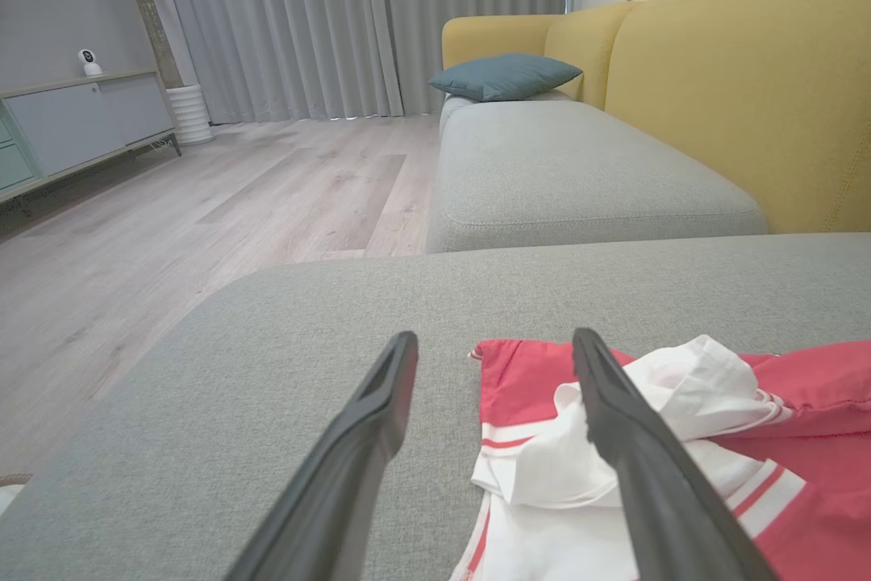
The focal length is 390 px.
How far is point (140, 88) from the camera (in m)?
2.149
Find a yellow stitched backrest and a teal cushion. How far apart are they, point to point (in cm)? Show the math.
Yellow stitched backrest: at (835, 99), depth ≈ 54.7 cm
Teal cushion: at (505, 77), depth ≈ 151.7 cm
Offset in the image plane ≈ 74.2 cm
Depth offset = 151.7 − 54.7 = 97.0 cm
Straight-line distance = √(offset in the image plane² + depth offset²) = √(74.2² + 97.0²) = 122.1 cm
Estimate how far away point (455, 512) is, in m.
0.197
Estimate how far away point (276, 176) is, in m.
2.028
